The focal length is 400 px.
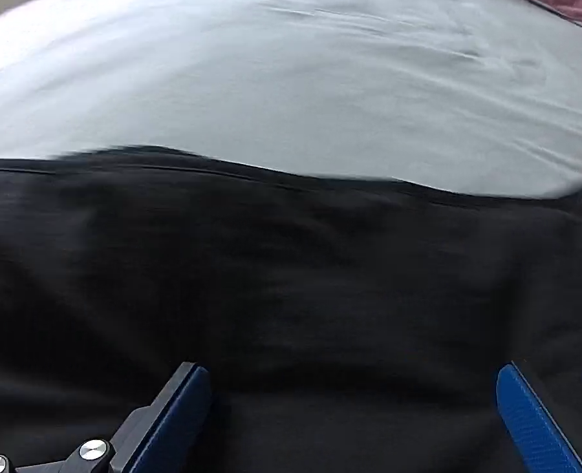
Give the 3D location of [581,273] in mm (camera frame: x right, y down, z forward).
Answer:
(139, 16, 155)

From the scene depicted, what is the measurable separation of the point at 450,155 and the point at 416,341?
0.449 feet

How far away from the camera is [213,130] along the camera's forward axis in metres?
0.24

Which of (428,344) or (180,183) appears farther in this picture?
(180,183)

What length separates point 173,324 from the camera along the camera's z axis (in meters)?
0.14

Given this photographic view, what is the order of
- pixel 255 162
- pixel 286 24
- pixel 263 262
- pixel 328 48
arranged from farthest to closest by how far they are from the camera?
pixel 286 24 > pixel 328 48 > pixel 255 162 > pixel 263 262

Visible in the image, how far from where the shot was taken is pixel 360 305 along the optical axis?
145 mm

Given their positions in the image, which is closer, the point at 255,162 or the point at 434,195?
the point at 434,195

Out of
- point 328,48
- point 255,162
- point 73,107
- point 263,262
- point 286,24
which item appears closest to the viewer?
point 263,262

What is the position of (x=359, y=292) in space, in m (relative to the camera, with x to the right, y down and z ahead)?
(0.026, 0.021, 0.149)

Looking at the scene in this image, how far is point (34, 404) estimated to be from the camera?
109 millimetres

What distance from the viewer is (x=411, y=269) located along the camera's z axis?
158 mm

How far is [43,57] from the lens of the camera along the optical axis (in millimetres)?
369

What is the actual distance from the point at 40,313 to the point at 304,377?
3.96 inches

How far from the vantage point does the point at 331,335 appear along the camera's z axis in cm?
13.6

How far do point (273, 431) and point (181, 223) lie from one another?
3.50 inches

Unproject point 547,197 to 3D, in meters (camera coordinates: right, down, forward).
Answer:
(0.151, -0.025, 0.201)

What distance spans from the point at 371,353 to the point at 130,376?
3.31 inches

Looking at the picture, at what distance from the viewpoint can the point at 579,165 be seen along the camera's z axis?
0.23 metres

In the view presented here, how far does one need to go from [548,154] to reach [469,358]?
0.611 feet

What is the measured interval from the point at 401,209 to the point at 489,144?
109 mm

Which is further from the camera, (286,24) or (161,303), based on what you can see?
(286,24)

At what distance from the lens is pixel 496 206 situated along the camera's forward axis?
18.9 centimetres
